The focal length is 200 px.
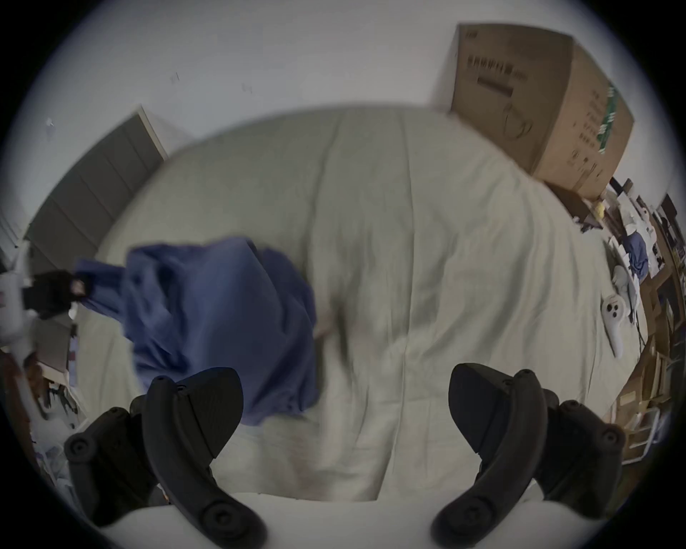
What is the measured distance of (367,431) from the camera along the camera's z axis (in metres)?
0.15

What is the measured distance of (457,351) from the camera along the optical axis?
18.1 cm

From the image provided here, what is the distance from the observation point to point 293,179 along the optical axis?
1.150 feet

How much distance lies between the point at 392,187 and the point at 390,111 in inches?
21.04

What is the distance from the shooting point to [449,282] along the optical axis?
22.1cm

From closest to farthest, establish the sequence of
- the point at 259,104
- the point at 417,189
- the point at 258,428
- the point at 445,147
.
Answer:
the point at 258,428 < the point at 417,189 < the point at 445,147 < the point at 259,104

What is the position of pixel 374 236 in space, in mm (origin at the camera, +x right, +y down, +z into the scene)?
(43, -50, 262)

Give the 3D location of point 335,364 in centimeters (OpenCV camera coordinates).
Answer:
(-0.7, 8.7, 18.6)

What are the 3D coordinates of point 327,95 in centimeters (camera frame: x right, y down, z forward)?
(-6.5, -77.4, 65.5)

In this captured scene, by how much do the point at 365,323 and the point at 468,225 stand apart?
21.8 centimetres

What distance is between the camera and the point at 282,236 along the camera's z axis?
276mm

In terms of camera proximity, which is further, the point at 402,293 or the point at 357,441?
the point at 402,293

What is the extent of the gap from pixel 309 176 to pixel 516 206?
1.360ft

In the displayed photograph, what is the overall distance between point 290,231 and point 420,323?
20.8 cm

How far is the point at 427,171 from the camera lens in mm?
344

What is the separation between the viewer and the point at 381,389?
171mm

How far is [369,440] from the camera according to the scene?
5.79 inches

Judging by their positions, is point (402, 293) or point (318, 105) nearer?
point (402, 293)

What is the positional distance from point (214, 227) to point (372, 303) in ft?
0.96

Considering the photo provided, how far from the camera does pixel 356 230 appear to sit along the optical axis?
0.27 meters

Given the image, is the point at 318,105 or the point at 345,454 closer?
the point at 345,454

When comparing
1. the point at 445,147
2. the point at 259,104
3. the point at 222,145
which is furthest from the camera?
the point at 259,104

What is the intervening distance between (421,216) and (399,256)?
0.282ft
